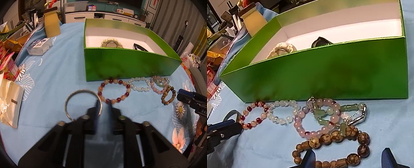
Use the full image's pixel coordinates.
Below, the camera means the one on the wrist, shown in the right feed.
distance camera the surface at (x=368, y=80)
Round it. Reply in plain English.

About 15 centimetres from the camera.

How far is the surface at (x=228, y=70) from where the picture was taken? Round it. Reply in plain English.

The surface at (x=228, y=70) sits about 27 centimetres away.

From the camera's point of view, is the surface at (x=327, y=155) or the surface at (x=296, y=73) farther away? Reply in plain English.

The surface at (x=296, y=73), I'd say.

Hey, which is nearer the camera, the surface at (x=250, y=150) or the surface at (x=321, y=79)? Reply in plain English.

The surface at (x=321, y=79) is closer.

